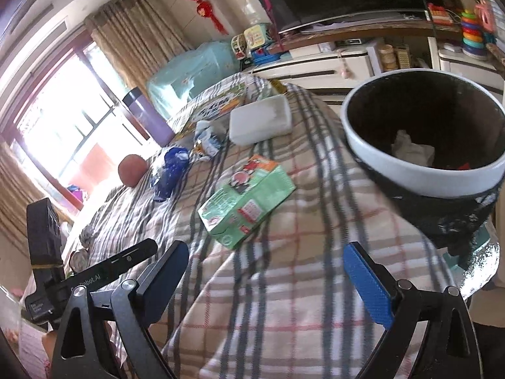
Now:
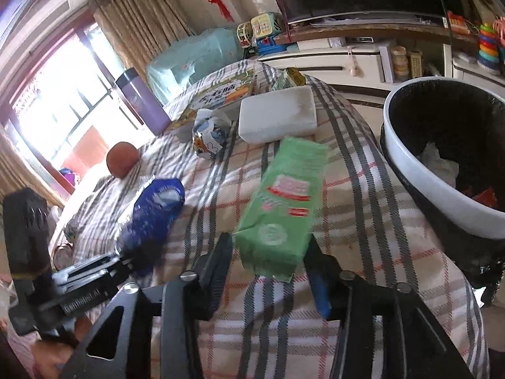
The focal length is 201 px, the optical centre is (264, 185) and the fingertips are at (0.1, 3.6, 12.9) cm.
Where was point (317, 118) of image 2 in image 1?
[293, 119]
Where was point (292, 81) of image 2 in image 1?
[275, 91]
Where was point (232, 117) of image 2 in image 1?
[227, 126]
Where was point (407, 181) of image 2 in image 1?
[359, 159]
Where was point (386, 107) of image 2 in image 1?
[346, 103]
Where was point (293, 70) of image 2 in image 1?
[276, 81]
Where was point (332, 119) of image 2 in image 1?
[304, 119]
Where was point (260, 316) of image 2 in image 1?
[245, 272]
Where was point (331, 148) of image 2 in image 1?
[302, 142]
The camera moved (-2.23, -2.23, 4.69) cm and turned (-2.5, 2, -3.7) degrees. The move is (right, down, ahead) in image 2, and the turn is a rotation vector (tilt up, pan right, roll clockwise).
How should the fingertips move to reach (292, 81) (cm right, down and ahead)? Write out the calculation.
In image 1: (275, 91)
Lens distortion: too large to triangulate
Estimated depth ~ 26.9 cm
Right of the camera ~ 4.1 cm
Down from the camera ~ -15.6 cm
From the fingertips = (right, down, depth) - fingertips = (4.1, -15.6, 26.9) - (0.1, 3.6, 12.9) = (4.0, -19.2, 14.0) cm
Between the fingers? no
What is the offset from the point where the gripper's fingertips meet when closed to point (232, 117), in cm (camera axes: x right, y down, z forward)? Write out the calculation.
In image 1: (227, 126)
Lens distortion: small
Without the rotation = (227, 126) rotated by (2.5, -2, 3.7) degrees = (223, 113)
Shift in x = 223 - 232 = -9 px, too small to triangulate
Estimated depth ~ 30.6 cm
Right of the camera ~ -5.1 cm
Down from the camera ~ -10.9 cm
From the fingertips = (right, down, depth) - fingertips = (-5.1, -10.9, 30.6) - (0.1, 3.6, 12.9) = (-5.2, -14.5, 17.7) cm
Between the fingers? no
